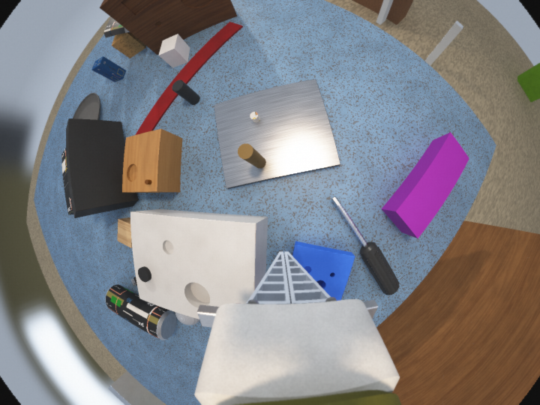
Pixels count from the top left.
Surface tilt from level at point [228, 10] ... 90 deg
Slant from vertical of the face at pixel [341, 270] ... 90 deg
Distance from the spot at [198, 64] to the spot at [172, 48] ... 5.1 centimetres
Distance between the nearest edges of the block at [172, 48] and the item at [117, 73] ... 13.7 centimetres
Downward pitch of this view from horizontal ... 80 deg
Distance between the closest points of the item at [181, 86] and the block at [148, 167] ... 5.0 centimetres
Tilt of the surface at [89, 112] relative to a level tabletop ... 0 deg
